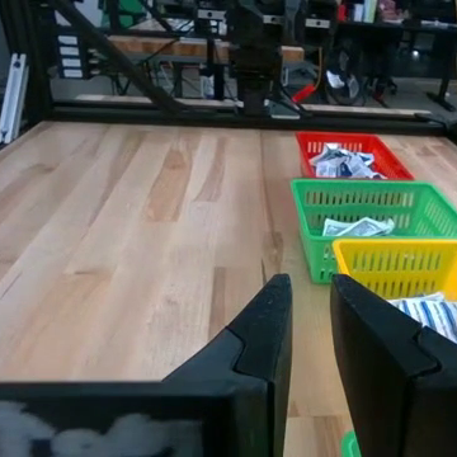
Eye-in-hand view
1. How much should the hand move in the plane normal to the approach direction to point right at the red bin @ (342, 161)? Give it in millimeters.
59 to the right, 41 down
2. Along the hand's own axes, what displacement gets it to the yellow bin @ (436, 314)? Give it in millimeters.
101 to the right, 108 down, 163 forward
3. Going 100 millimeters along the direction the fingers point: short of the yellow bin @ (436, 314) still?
yes
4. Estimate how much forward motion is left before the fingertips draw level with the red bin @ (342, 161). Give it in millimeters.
379
